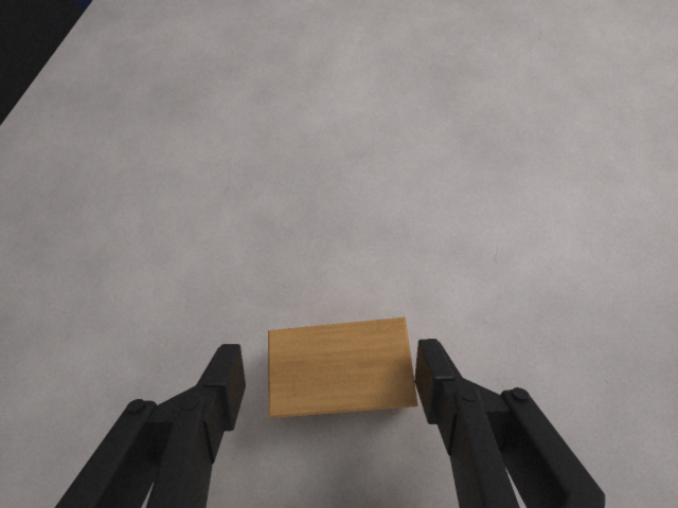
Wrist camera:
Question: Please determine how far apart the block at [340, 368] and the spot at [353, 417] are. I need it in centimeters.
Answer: Just about 3.8cm.

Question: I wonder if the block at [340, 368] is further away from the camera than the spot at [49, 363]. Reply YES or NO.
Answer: NO

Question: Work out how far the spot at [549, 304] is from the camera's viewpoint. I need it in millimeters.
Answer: Its depth is about 176mm.

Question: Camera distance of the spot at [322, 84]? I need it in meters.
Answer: Roughly 0.239m.

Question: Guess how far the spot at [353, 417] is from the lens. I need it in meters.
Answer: About 0.168m from the camera.

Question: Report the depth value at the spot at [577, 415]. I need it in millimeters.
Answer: Its depth is about 158mm.

